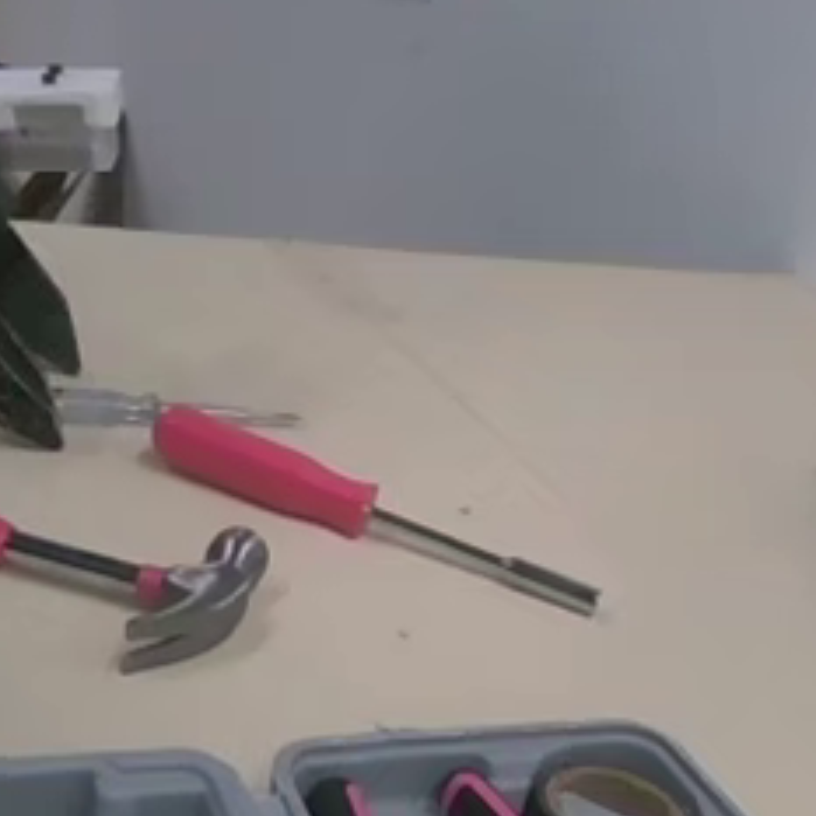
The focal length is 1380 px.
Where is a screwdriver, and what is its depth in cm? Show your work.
Pixel: (197, 443)
Edges: (154, 427), (596, 604)
Size in the image = sqrt((596 - 154)^2 + (604 - 427)^2) = 476 px
True size ≈ 17.1 cm
Distance = focal length * true size / size in the image = 1380 * 17.1 / 476 = 49.6 cm
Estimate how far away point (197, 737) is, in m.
0.374
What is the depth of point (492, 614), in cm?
46.9
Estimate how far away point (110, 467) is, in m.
0.498
